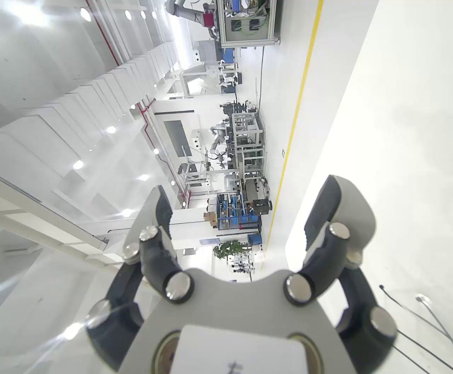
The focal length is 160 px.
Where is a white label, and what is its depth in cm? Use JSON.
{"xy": [240, 348], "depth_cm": 4.2}
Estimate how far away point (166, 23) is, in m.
5.196
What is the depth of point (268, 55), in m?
3.216
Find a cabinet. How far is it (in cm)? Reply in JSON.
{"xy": [247, 21], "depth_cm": 242.9}
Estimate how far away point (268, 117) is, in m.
3.552
